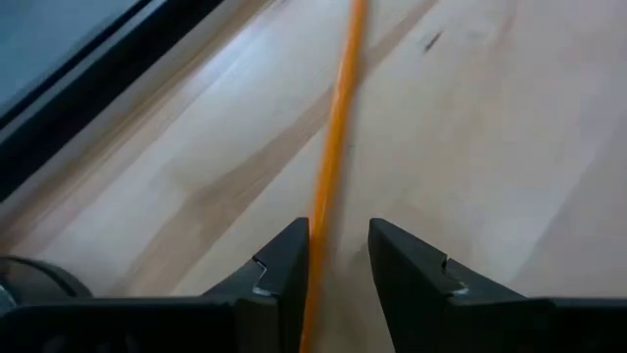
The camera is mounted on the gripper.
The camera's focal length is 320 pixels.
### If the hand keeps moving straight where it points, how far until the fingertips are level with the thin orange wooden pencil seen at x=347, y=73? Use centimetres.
4.7

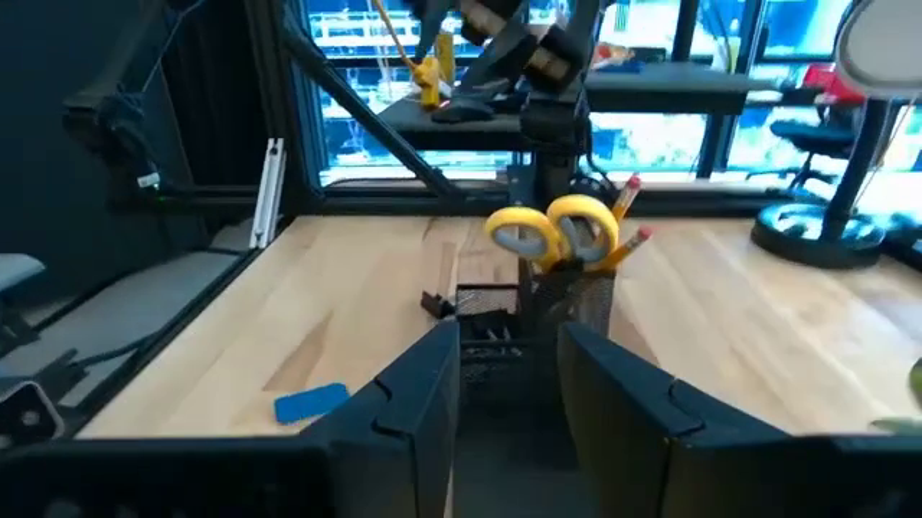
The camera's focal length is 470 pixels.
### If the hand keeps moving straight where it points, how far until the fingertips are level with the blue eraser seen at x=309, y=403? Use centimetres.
17.2

